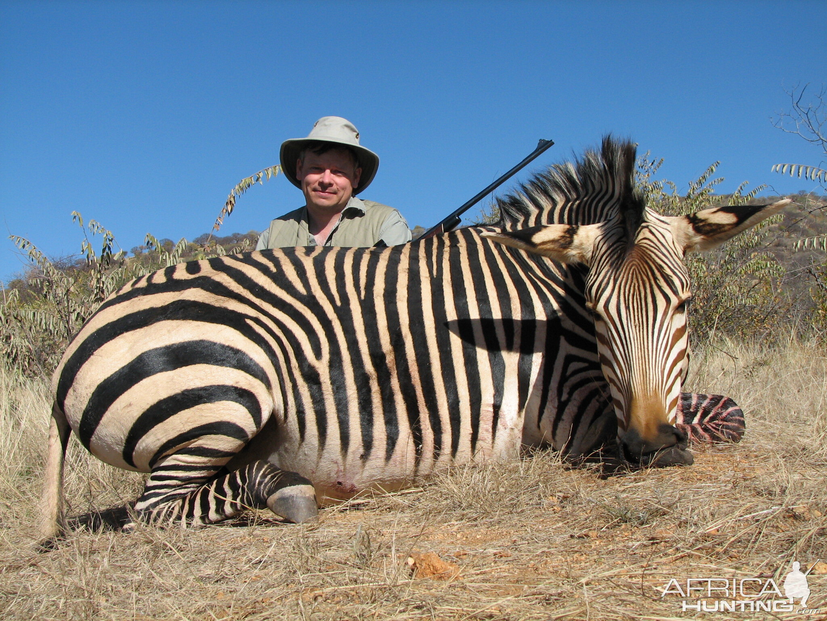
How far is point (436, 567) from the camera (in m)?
2.24
